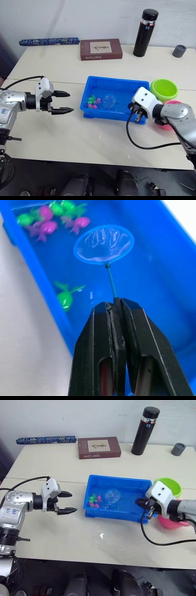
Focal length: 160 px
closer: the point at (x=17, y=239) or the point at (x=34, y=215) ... the point at (x=17, y=239)
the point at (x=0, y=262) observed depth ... 221 millimeters
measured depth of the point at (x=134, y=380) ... 63 millimeters
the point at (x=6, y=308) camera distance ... 202 millimeters
